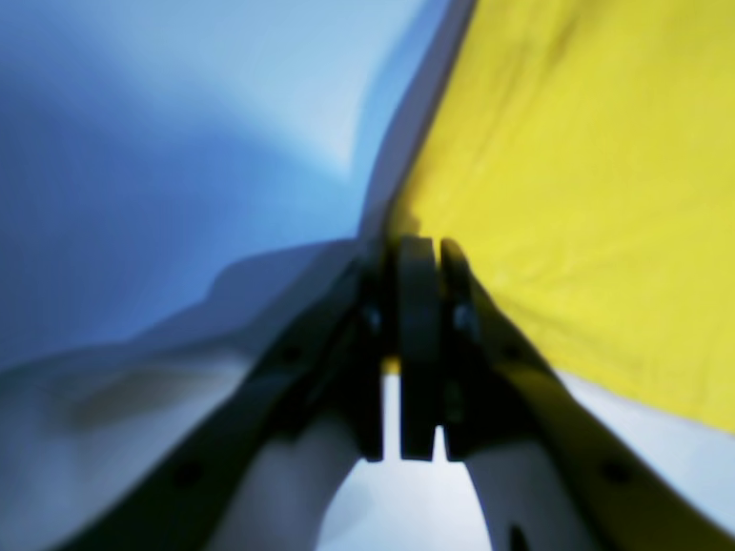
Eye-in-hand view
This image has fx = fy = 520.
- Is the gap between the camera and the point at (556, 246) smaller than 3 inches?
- No.
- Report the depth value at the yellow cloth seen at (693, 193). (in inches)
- 5.8 inches.
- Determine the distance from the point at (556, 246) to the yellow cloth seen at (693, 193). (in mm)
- 47 millimetres.
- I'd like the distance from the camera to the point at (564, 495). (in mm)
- 57 millimetres.
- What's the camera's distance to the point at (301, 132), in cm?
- 12.0 centimetres.
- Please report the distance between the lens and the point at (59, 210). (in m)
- 0.106 metres.
